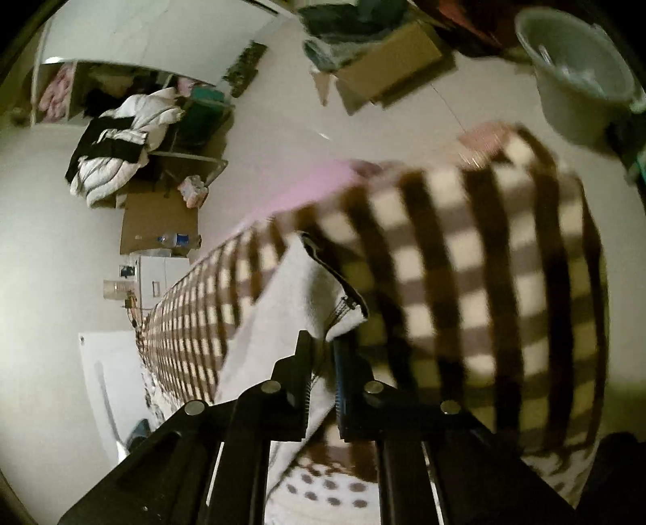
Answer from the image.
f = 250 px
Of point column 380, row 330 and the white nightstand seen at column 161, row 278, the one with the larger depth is the white nightstand seen at column 161, row 278.
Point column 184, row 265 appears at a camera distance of 5.2 ft.
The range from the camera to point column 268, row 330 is 0.4 ft.
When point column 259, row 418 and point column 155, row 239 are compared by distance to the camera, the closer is point column 259, row 418.
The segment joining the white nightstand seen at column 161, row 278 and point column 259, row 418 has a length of 5.7 ft.
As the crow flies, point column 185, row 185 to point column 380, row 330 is 6.1 ft.
